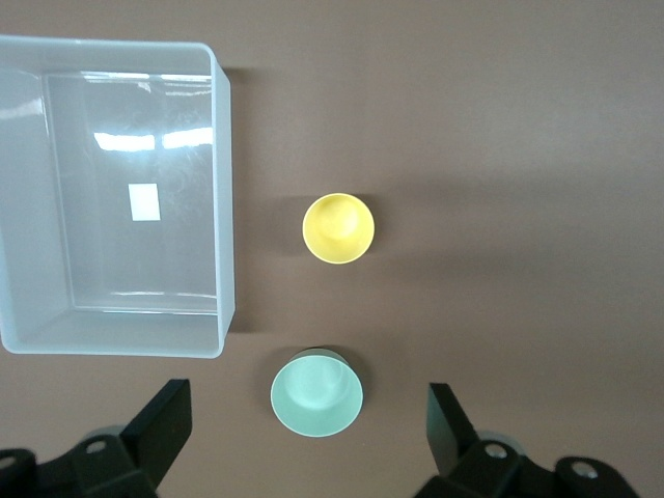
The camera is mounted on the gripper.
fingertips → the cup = 36 cm
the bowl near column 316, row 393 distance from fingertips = 43 cm
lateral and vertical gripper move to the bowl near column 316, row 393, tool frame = left: 2 cm / down: 17 cm
